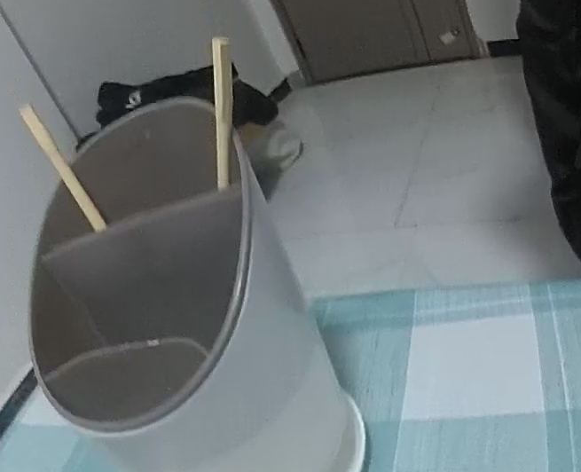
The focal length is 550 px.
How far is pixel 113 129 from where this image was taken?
236 millimetres

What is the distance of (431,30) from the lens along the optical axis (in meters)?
2.345

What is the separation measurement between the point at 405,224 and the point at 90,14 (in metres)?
1.113

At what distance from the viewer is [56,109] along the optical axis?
136.4cm

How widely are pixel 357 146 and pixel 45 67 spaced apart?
0.979 metres

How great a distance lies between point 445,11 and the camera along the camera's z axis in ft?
7.448

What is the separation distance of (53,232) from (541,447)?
0.798 ft

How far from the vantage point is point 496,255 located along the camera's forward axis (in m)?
1.065

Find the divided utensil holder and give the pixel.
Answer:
(178, 334)

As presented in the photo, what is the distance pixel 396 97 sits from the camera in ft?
6.937

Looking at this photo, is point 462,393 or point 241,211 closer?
point 241,211

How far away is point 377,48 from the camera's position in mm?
2489

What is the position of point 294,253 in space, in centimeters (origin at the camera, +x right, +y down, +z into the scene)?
(0.8, 4.1, 131.9)

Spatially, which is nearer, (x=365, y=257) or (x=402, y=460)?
(x=402, y=460)

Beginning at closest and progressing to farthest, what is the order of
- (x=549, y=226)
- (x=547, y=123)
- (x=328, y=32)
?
(x=547, y=123)
(x=549, y=226)
(x=328, y=32)

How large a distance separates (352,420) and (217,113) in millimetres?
149

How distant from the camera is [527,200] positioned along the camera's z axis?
3.959ft

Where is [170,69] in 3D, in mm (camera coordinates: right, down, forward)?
(-397, -609, 1860)
